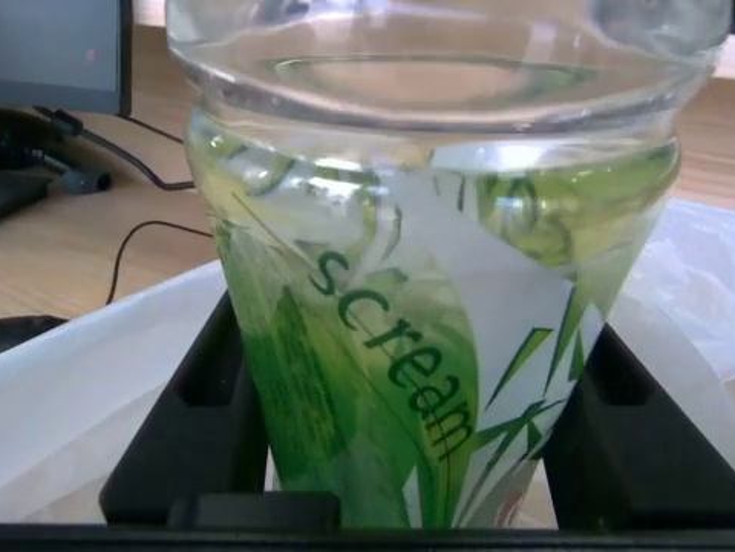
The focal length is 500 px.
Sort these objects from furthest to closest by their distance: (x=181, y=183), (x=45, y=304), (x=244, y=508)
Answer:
(x=181, y=183)
(x=45, y=304)
(x=244, y=508)

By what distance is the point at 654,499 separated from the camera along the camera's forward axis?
0.207ft

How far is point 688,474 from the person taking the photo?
0.219ft

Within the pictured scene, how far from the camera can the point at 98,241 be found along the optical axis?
37.3cm

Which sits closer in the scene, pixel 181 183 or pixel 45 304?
pixel 45 304

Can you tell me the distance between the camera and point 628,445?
71 millimetres

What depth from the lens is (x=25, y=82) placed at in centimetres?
31.7

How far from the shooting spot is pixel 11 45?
0.312 m

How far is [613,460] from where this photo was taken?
0.069m

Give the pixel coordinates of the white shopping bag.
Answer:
[731, 292]

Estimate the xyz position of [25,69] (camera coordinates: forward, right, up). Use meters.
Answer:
(0.315, -0.220, 0.133)

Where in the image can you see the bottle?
(440, 276)

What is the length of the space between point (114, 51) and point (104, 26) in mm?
15

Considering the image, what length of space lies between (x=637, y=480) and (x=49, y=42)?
38.2cm

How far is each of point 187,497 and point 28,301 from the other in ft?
0.967

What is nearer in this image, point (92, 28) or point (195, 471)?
point (195, 471)

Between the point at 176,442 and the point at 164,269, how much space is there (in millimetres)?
295

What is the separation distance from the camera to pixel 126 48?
32.2 cm

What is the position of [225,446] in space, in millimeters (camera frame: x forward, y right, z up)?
(71, -20, -24)
